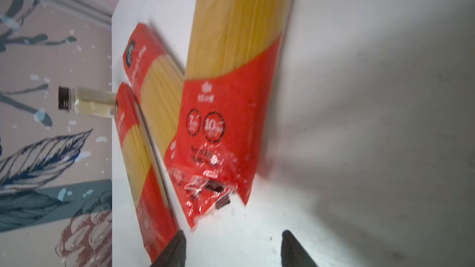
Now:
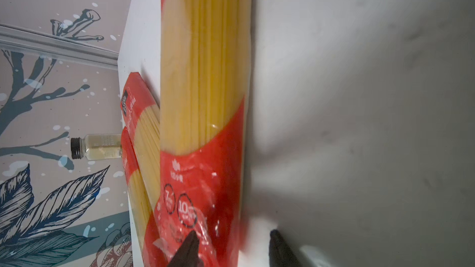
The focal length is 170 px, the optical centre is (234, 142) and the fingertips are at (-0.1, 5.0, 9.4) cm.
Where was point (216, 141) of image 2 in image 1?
[255, 62]
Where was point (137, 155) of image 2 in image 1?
[142, 106]
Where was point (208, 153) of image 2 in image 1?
[246, 72]
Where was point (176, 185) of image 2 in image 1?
[203, 106]
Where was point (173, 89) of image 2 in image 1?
[213, 17]
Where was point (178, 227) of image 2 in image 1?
[202, 145]
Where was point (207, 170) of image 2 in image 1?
[243, 87]
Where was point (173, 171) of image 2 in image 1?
[202, 94]
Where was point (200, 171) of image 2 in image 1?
[235, 88]
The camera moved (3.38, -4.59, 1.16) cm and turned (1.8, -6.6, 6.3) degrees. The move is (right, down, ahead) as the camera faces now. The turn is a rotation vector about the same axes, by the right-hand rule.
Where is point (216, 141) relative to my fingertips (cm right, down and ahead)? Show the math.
Match in image 1: (255, 62)
Lens distortion: small
Without the rotation = (255, 62) rotated by (-1.8, 6.6, -6.3) degrees = (266, 64)
Shift in y = 64 - 141 = -77 px
Pixels from centre = 64 - 142 = -78 px
Depth = (focal length · move down - pixels from centre · move ahead) / shift = (170 · (-4.59) - (-78) · 1.16) / (-77) = (-780.3 - (-90.48)) / (-77) = -689.82 / (-77) = 9.0 cm
Right of the camera = (x - centre x) · depth / focal length = (216 - 234) · 9.0 / 170 = -1.0 cm
Down from the camera = (y - centre y) · depth / focal length = (141 - 142) · 9.0 / 170 = -0.1 cm
Offset = (right, down, depth) - fingertips = (-1.0, -0.1, 9.0) - (-0.1, 5.0, 9.4) = (-0.9, -5.1, -0.4) cm
Would the fingertips close on that exact spot? no
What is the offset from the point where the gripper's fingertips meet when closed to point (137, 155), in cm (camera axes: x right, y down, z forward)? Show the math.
Match in image 1: (142, 106)
Lens distortion: small, but non-square pixels can throw off triangulation
Depth ≈ 23.5 cm
Right of the camera = (x - centre x) · depth / focal length = (137 - 234) · 23.5 / 170 = -13.4 cm
Down from the camera = (y - centre y) · depth / focal length = (155 - 142) · 23.5 / 170 = 1.8 cm
Offset = (right, down, depth) - fingertips = (-13.4, 1.8, 23.5) - (-0.1, 5.0, 9.4) = (-13.3, -3.2, 14.1) cm
Would the fingertips close on that exact spot? no
